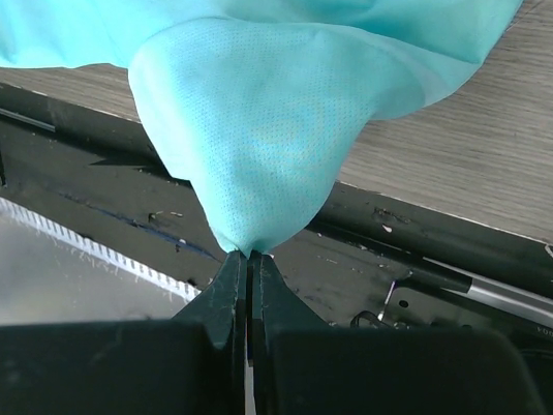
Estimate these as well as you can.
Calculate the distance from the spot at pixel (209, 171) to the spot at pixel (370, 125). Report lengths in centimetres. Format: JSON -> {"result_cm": 11.6}
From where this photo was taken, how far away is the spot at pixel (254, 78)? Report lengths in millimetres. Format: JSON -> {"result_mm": 168}
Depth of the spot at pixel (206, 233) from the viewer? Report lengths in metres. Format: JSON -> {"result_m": 0.332}
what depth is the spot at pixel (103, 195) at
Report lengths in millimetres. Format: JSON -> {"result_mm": 366}
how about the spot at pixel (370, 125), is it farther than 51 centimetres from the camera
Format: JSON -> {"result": false}
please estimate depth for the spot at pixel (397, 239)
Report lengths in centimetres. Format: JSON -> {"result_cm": 27.1}
